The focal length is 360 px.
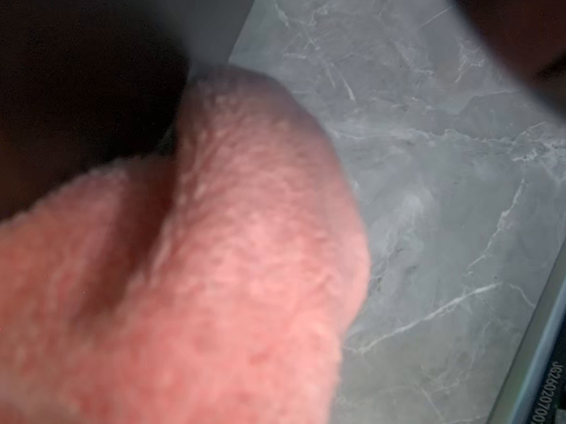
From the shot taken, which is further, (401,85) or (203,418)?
(401,85)

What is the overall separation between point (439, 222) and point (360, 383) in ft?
0.357

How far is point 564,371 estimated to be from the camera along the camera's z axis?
0.244 metres

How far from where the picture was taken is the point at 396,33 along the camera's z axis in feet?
0.904

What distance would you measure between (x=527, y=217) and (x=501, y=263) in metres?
0.049

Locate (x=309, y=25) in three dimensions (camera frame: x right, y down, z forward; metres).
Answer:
(0.015, -0.113, 0.236)

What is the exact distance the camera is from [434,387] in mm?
206

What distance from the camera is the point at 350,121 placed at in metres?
0.230

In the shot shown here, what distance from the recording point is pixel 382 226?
0.718 ft

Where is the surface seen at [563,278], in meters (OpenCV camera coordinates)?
(0.186, 0.042, 0.282)

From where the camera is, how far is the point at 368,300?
20.0 cm

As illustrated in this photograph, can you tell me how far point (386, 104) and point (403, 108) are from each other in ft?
0.048

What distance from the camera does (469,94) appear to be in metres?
0.296

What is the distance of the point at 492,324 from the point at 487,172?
0.098m

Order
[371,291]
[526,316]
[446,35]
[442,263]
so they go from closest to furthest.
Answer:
[371,291] → [442,263] → [526,316] → [446,35]

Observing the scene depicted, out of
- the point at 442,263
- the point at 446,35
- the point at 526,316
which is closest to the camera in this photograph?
the point at 442,263

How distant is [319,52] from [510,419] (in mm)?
226

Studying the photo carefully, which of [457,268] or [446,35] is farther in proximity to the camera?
[446,35]

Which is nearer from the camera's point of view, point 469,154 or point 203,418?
point 203,418

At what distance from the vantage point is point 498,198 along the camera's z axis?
0.275 metres

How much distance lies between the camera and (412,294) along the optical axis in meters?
0.216

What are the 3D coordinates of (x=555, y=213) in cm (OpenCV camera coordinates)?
(19.4, 0.1, 30.1)

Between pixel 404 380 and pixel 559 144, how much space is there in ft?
0.809
